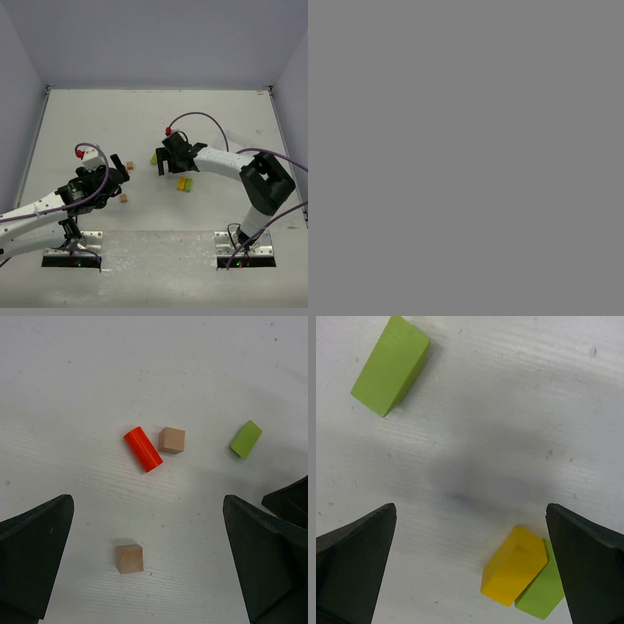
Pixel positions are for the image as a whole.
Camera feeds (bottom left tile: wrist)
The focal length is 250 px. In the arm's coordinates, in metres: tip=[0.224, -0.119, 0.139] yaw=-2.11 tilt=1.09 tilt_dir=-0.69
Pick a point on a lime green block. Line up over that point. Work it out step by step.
Lime green block: at (246, 438)
Where the gripper would land: (113, 520)
Error right in the image: about 0.167 m
Error up in the image: about 0.109 m
Image right, in the arm's axes = (cos(yaw), sin(yaw)) = (cos(-2.11), sin(-2.11)) = (-0.513, -0.858)
Image up, in the arm's axes = (-sin(yaw), cos(yaw)) = (0.858, -0.513)
Move = error right * image right + error up * image up = 0.167 * (-0.513, -0.858) + 0.109 * (0.858, -0.513) = (0.008, -0.199) m
New position = tip + move = (0.224, -0.119) + (0.008, -0.199) = (0.232, -0.318) m
Length of the move = sqrt(0.008^2 + (-0.199)^2) = 0.199 m
Lined up already (within 0.02 m)? 0.199 >= 0.02, so no
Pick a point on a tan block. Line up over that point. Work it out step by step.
Tan block: at (171, 440)
Where the gripper would land: (113, 520)
Error right in the image: about 0.058 m
Error up in the image: about 0.092 m
Image right, in the arm's axes = (cos(yaw), sin(yaw)) = (cos(-2.11), sin(-2.11)) = (-0.513, -0.858)
Image up, in the arm's axes = (-sin(yaw), cos(yaw)) = (0.858, -0.513)
Move = error right * image right + error up * image up = 0.058 * (-0.513, -0.858) + 0.092 * (0.858, -0.513) = (0.049, -0.097) m
New position = tip + move = (0.224, -0.119) + (0.049, -0.097) = (0.273, -0.216) m
Length of the move = sqrt(0.049^2 + (-0.097)^2) = 0.109 m
Lined up already (within 0.02 m)? 0.109 >= 0.02, so no
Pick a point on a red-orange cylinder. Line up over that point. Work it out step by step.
Red-orange cylinder: at (142, 449)
Where the gripper would land: (113, 520)
Error right in the image: about 0.025 m
Error up in the image: about 0.078 m
Image right, in the arm's axes = (cos(yaw), sin(yaw)) = (cos(-2.11), sin(-2.11)) = (-0.513, -0.858)
Image up, in the arm's axes = (-sin(yaw), cos(yaw)) = (0.858, -0.513)
Move = error right * image right + error up * image up = 0.025 * (-0.513, -0.858) + 0.078 * (0.858, -0.513) = (0.054, -0.061) m
New position = tip + move = (0.224, -0.119) + (0.054, -0.061) = (0.278, -0.180) m
Length of the move = sqrt(0.054^2 + (-0.061)^2) = 0.081 m
Lined up already (within 0.02 m)? 0.081 >= 0.02, so no
